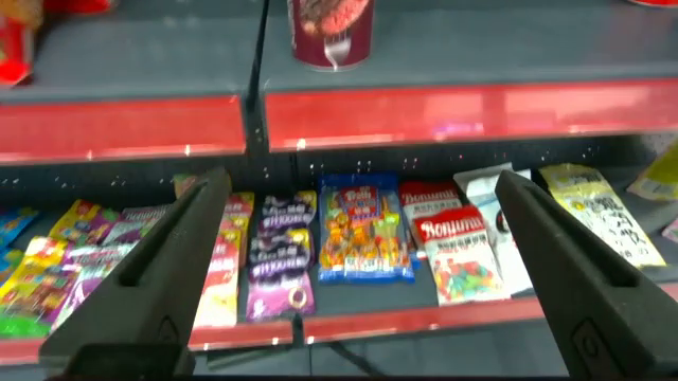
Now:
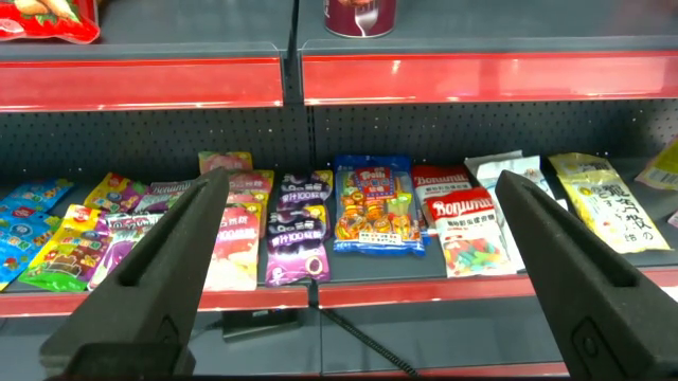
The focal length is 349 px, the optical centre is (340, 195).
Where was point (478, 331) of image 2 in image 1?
[472, 348]
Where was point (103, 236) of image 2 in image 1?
[69, 272]
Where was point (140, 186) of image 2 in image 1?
[111, 213]
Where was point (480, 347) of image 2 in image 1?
[475, 365]
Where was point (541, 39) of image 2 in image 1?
[534, 68]
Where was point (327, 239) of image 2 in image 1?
[312, 267]
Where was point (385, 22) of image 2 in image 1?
[359, 53]
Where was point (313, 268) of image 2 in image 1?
[296, 300]
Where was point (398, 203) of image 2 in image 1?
[385, 226]
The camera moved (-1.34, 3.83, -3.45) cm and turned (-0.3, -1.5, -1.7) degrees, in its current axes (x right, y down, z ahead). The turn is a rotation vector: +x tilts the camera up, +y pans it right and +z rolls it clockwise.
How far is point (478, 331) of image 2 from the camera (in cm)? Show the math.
In image 1: (472, 348)
Lens distortion: small
Corrected for the turn = (472, 348) rotated by (0.3, 1.5, 1.7) degrees = (478, 351)
Disparity in y = 351 − 331 = 20 px
Pixels from centre = 351 − 195 = 156 px
Depth = (focal length × move down − pixels from centre × move ahead) / disparity = (349 × 3.83 − 156 × (-3.45)) / 20 = (1336.67 − (-538.2)) / 20 = 1874.87 / 20 = 93.7 cm
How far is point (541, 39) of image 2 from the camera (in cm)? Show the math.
In image 1: (534, 68)
Lens distortion: small
Corrected for the turn = (534, 68) rotated by (0.3, 1.5, 1.7) degrees = (550, 70)
Disparity in y = 70 − 39 = 31 px
Pixels from centre = 70 − 195 = -125 px
Depth = (focal length × move down − pixels from centre × move ahead) / disparity = (349 × 3.83 − (-125) × (-3.45)) / 31 = (1336.67 − 431.25) / 31 = 905.42 / 31 = 29.2 cm
